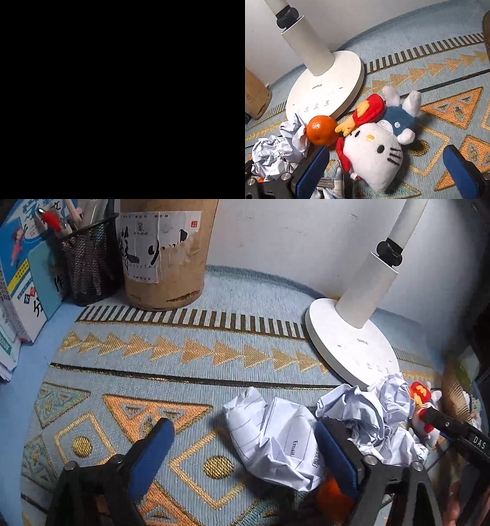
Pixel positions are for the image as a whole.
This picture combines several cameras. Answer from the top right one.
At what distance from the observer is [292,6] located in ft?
0.67

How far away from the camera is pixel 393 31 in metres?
0.25

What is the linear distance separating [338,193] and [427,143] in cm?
10.1

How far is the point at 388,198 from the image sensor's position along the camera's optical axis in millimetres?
108

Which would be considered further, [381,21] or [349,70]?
[381,21]

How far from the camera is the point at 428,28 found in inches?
8.77

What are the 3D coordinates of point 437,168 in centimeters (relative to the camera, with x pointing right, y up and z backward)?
(6.2, -6.3, -10.6)

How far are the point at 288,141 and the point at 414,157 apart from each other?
0.14 metres

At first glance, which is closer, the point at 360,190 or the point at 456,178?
the point at 456,178

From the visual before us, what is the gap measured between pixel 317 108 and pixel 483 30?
0.710 feet

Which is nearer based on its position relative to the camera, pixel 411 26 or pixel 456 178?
pixel 456 178

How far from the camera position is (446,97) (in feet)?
0.47

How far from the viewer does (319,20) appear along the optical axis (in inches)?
9.32

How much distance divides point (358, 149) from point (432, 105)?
0.304 feet

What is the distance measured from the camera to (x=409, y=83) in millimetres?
174

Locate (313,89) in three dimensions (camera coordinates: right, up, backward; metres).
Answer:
(-0.089, 0.018, -0.223)

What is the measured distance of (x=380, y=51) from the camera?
0.24 meters

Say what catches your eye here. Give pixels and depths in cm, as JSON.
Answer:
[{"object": "plush cat", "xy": [376, 150], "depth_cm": 10.2}]
